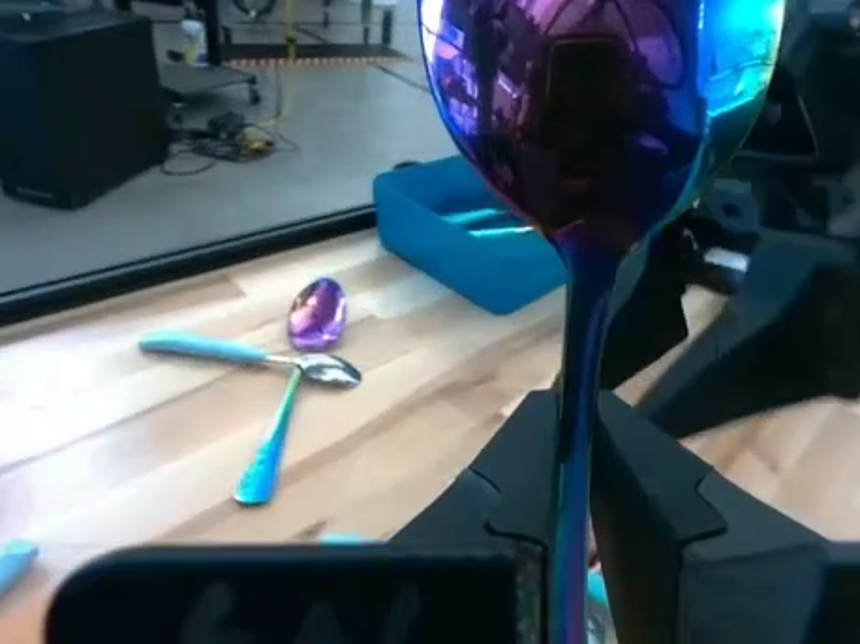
Turning the photo upside down by flipping it top to bottom, on which side would the thin teal handle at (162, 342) appear, left or right?
left
To drag the thin teal handle toward the middle of the image, which side of it do you hold, left or right?
right
